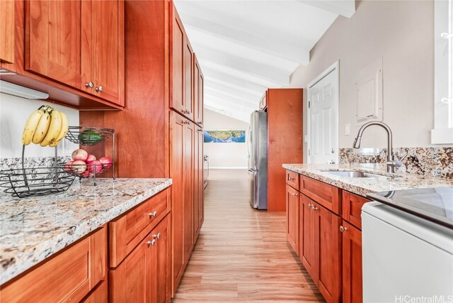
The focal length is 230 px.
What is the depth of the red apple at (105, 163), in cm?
127.1
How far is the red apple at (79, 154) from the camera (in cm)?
119.2
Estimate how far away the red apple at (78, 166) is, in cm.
108.9
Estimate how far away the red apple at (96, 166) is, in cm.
115.1
